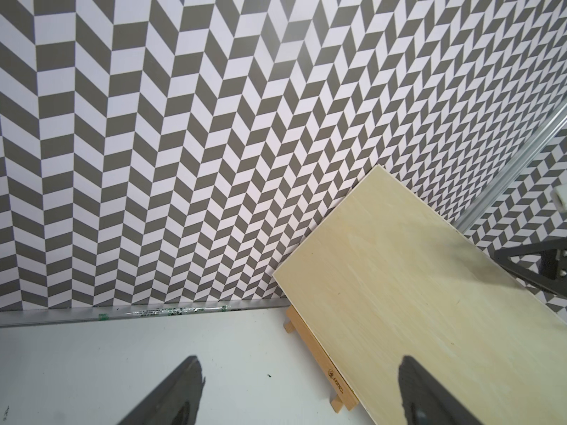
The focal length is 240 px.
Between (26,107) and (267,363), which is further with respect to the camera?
(267,363)

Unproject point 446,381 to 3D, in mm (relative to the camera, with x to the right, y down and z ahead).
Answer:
(234, 228, 344)

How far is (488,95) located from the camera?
1.541 feet

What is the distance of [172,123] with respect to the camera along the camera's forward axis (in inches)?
10.68

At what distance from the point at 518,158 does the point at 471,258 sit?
1.597ft

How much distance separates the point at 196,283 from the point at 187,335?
85mm

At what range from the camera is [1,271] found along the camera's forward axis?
11.22 inches

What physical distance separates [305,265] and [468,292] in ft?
0.84

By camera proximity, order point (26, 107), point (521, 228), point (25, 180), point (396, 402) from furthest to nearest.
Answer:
point (521, 228) > point (396, 402) > point (25, 180) > point (26, 107)

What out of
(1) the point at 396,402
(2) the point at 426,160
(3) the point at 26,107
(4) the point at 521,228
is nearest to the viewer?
(3) the point at 26,107

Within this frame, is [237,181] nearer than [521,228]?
Yes

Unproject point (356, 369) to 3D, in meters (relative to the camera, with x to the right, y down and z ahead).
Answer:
(0.119, 0.244, 0.392)

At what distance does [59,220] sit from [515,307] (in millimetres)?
608

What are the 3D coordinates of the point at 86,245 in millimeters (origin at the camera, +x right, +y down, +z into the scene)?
(-265, 42, 310)

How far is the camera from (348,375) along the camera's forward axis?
0.39 m

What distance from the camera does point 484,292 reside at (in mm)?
353

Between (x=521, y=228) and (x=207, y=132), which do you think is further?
(x=521, y=228)

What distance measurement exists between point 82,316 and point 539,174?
3.374 ft

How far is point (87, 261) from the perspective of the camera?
1.063 feet

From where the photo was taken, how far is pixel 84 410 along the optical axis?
272 mm

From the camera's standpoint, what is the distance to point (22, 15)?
0.18 metres

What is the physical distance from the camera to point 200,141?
29.7cm

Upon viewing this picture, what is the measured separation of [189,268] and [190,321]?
3.68 inches
